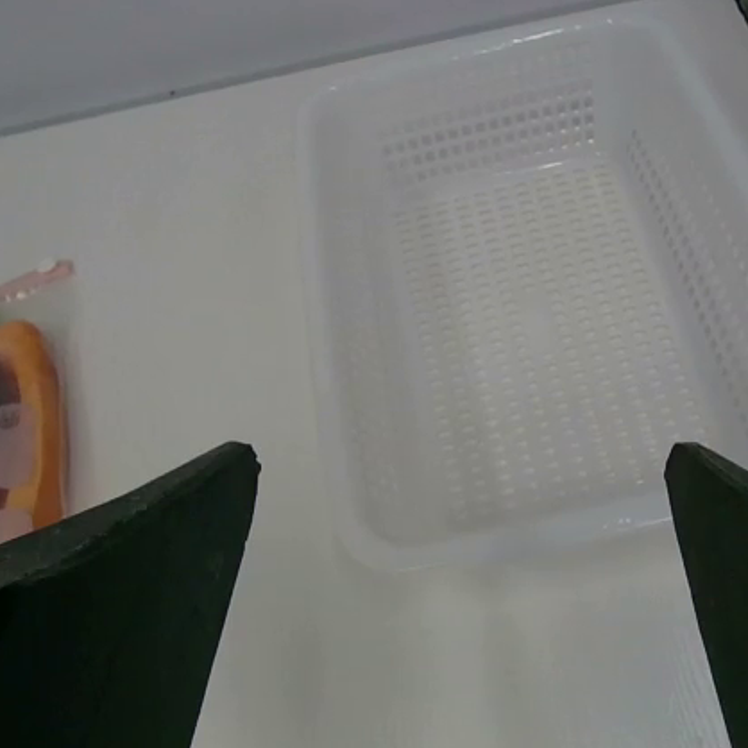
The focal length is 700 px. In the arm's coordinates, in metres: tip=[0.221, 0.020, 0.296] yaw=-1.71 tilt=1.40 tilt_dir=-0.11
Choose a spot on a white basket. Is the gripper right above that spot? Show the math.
White basket: pixel (561, 287)
Where the gripper would land: (532, 650)
Error right in the image ~ 0.030 m
Error up in the image ~ 0.245 m
Image right, in the arm's axes = (cos(yaw), sin(yaw)) = (cos(-1.71), sin(-1.71)) = (-0.139, -0.990)
Image up, in the arm's axes = (-sin(yaw), cos(yaw)) = (0.990, -0.139)
Move = error right * image right + error up * image up = 0.030 * (-0.139, -0.990) + 0.245 * (0.990, -0.139) = (0.238, -0.064) m
Target = tip + move = (0.221, 0.020) + (0.238, -0.064) = (0.459, -0.044) m
Distance to move = sqrt(0.238**2 + (-0.064)**2) = 0.246 m
Lined up (within 0.02 m)? 0.246 >= 0.02, so no
